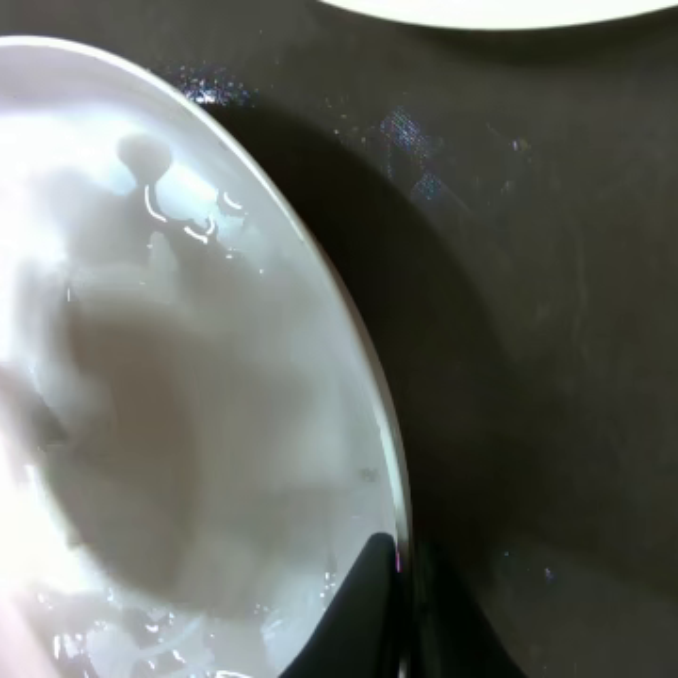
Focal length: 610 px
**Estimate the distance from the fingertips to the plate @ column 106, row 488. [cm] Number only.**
8.0

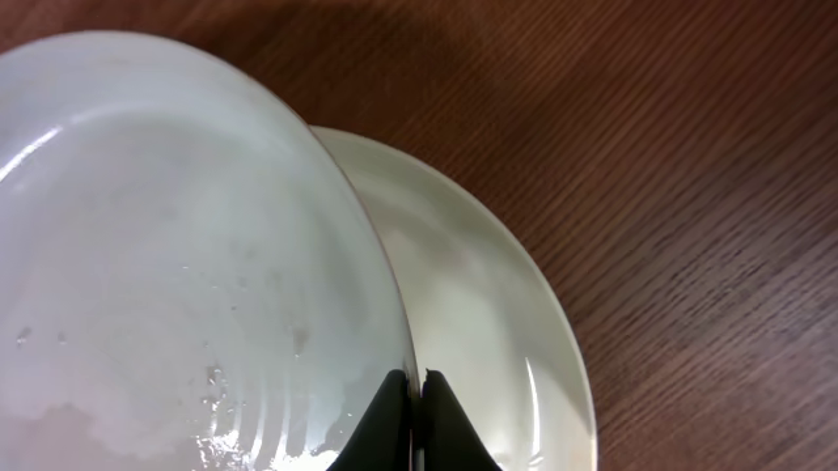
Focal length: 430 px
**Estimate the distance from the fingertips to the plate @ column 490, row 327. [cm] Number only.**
5.4

